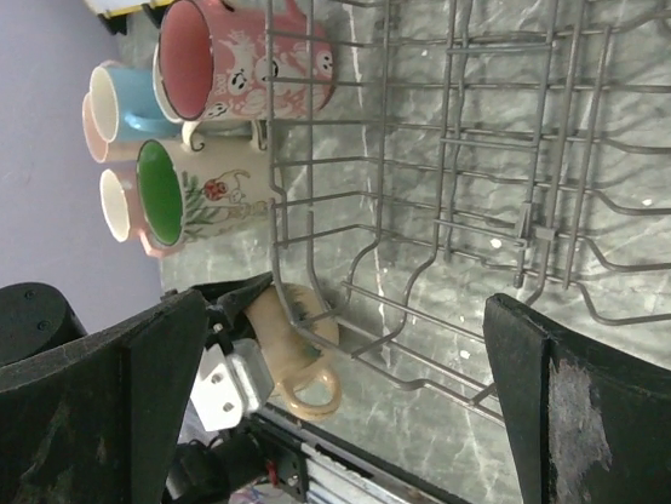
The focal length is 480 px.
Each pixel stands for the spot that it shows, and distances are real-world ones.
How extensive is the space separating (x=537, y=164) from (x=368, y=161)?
0.146 metres

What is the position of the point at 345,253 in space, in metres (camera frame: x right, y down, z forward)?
(0.010, 0.002, 0.445)

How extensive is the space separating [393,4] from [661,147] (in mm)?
212

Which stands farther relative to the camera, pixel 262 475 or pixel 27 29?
pixel 27 29

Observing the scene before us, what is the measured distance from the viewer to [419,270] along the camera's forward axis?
0.349 m

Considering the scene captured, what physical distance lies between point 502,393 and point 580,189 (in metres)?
0.193

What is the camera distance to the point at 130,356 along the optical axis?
0.104 metres

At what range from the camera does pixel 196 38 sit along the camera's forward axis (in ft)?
1.278

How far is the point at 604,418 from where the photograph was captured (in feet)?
0.240

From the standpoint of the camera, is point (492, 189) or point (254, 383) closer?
point (254, 383)

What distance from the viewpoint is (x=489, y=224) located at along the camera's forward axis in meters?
0.326

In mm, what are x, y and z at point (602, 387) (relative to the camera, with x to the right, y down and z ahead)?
(43, 22, 74)

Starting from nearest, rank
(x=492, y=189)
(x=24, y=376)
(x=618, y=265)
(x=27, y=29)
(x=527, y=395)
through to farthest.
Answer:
(x=24, y=376)
(x=527, y=395)
(x=618, y=265)
(x=492, y=189)
(x=27, y=29)

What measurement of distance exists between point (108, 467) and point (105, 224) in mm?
755

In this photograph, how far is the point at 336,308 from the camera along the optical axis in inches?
18.33

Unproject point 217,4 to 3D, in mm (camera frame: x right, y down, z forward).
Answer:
(-82, -172, 330)

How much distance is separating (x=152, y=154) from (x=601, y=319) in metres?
0.419

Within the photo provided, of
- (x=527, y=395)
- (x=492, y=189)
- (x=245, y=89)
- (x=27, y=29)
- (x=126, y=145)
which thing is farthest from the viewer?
(x=27, y=29)

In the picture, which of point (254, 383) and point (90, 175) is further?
point (90, 175)

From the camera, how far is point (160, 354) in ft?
0.388

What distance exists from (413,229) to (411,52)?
0.438 feet

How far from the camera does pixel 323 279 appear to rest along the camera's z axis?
0.477m

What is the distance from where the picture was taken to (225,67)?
335 mm
